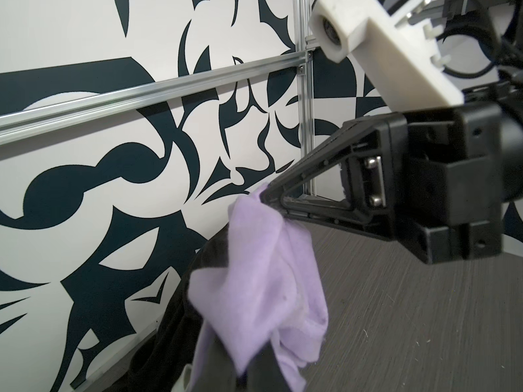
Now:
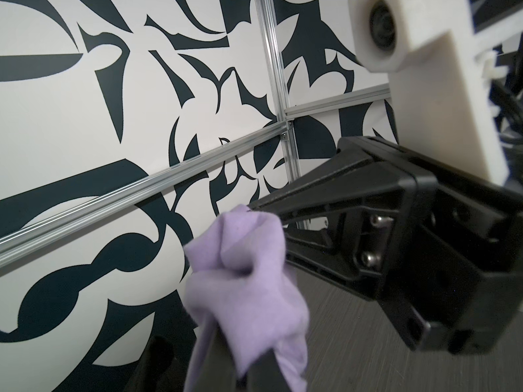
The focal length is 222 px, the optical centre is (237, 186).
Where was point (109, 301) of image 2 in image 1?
[114, 208]
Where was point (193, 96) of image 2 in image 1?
out of view
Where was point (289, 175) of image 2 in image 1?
[301, 116]
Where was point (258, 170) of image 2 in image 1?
[270, 104]
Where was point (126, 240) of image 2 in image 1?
[131, 150]
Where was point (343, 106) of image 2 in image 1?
hidden
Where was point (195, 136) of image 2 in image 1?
[207, 47]
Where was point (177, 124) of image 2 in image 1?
[188, 29]
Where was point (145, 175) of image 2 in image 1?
[151, 81]
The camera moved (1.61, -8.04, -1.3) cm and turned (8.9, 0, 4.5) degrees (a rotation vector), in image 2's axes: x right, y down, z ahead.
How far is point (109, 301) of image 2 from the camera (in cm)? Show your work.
In image 1: (114, 208)
Lens distortion: small, but non-square pixels can throw off triangulation
Depth ≈ 40.9 cm
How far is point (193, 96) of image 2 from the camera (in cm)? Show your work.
In image 1: out of view, so can't triangulate
Depth ≈ 49.3 cm
